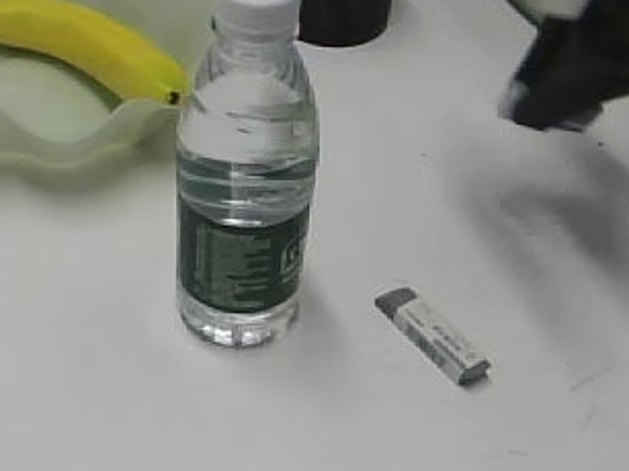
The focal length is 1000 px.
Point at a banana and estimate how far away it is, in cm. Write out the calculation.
Location: (76, 41)
Edges: (54, 60), (75, 3)
Apparent size = √((75 - 54)² + (60 - 3)²) = 61 px
True size ≈ 3.5 cm
Distance from the camera = focal length · true size / apparent size = 1000 · 3.5 / 61 = 57.4 cm
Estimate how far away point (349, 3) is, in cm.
62.3
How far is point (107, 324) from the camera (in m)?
0.474
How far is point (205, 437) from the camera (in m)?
0.433
